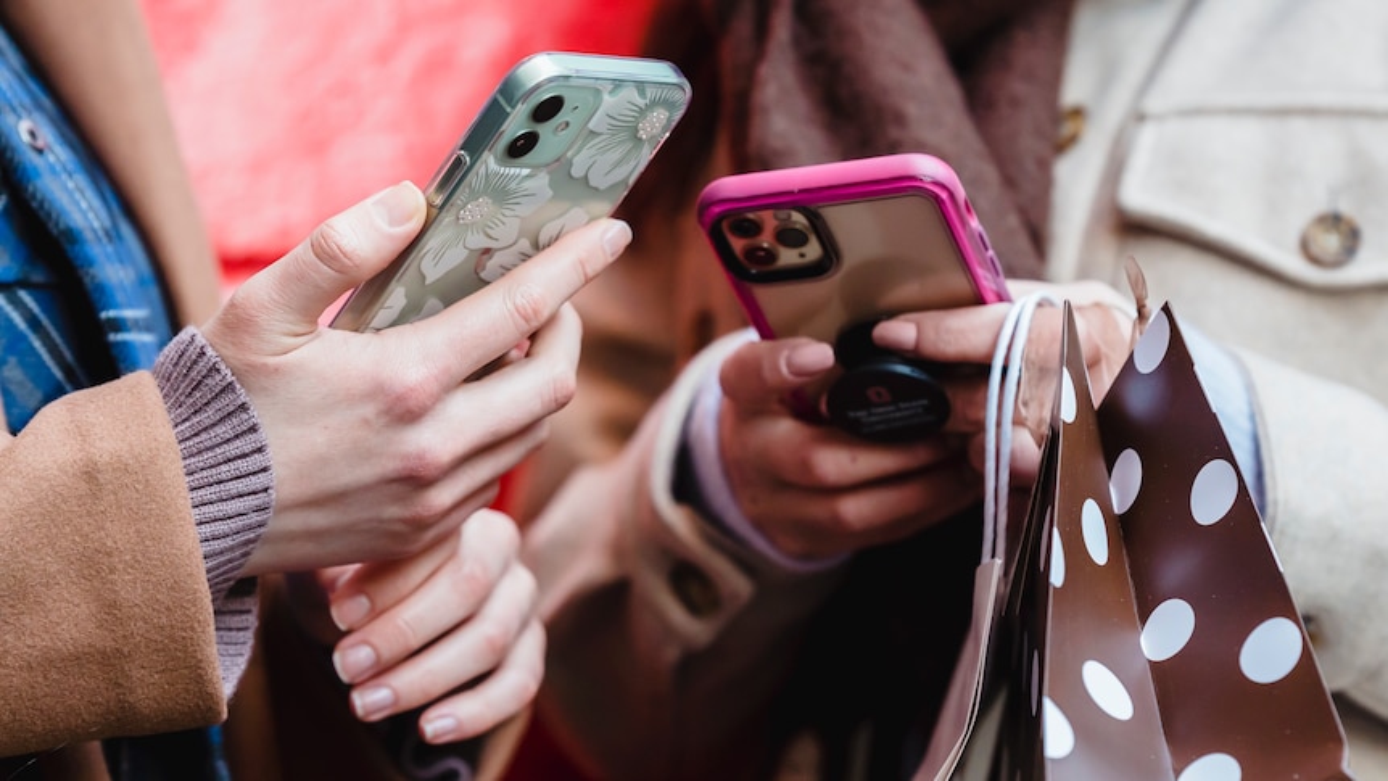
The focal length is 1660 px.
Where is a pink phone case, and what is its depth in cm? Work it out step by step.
Location: (849, 243)
Opposite edges: (710, 240), (991, 247)
Size in pixels = √((991 - 710)² + (247 - 240)²) = 281 px
Real size ≈ 8.0 cm
Distance from the camera = focal length · real size / size in pixels = 1660 · 8.0 / 281 = 47.3 cm
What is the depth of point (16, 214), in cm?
48.9
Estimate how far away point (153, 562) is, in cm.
41.6
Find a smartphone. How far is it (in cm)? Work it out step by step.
Location: (525, 177)
Opposite edges: (348, 329), (664, 61)
Size in pixels = √((664 - 348)² + (329 - 61)²) = 414 px
Real size ≈ 11.0 cm
Distance from the camera = focal length · real size / size in pixels = 1660 · 11.0 / 414 = 44.1 cm
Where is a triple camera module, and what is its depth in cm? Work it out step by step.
Location: (776, 243)
Opposite edges: (723, 234), (828, 253)
Size in pixels = √((828 - 723)² + (253 - 234)²) = 107 px
Real size ≈ 3.1 cm
Distance from the camera = focal length · real size / size in pixels = 1660 · 3.1 / 107 = 48.1 cm
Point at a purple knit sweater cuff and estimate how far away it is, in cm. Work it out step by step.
Location: (219, 483)
Opposite edges: (194, 329), (229, 696)
Size in pixels = √((229 - 194)² + (696 - 329)²) = 369 px
Real size ≈ 9.7 cm
Distance from the camera = focal length · real size / size in pixels = 1660 · 9.7 / 369 = 43.6 cm
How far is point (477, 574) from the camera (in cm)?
52.7
